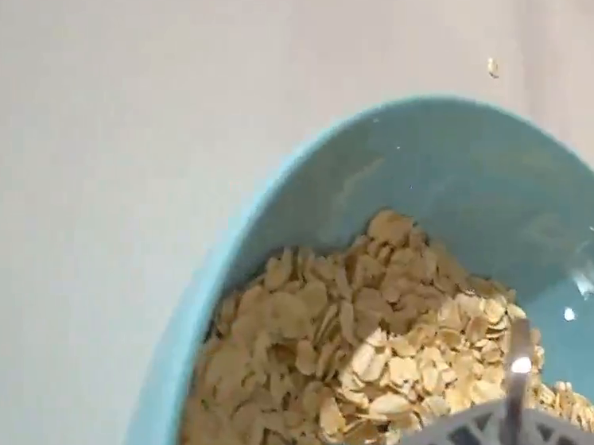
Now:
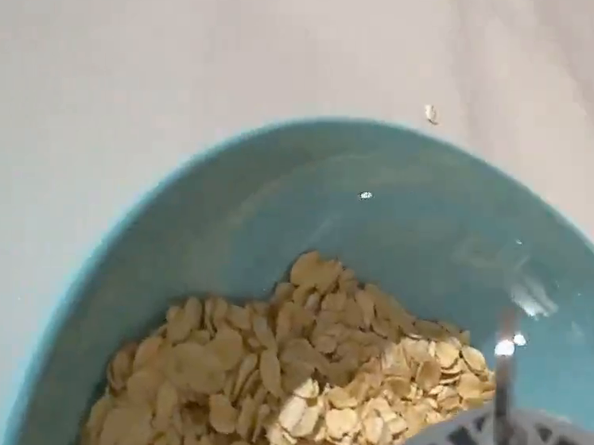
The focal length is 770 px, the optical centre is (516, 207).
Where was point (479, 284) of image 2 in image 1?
[542, 261]
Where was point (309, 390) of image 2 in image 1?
[378, 339]
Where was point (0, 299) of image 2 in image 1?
[114, 234]
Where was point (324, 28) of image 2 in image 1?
out of view
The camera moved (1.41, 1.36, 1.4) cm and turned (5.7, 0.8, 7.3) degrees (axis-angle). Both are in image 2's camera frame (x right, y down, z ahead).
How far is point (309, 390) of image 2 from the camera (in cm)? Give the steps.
In image 1: (378, 339)
Lens distortion: small
Corrected for the turn = (378, 339) rotated by (-5.7, -0.8, -7.3) degrees = (387, 438)
Disparity in x = 387 - 309 = 78 px
Pixels from centre = 387 - 516 = -129 px
Depth = (focal length * move right - pixels from centre * move ahead) / disparity = (770 * 1.41 - (-129) * 1.4) / 78 = (1085.7 - (-180.6)) / 78 = 1266.3 / 78 = 16.2 cm
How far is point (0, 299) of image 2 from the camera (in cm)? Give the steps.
In image 1: (114, 234)
Lens distortion: too large to triangulate
Depth ≈ 13.1 cm
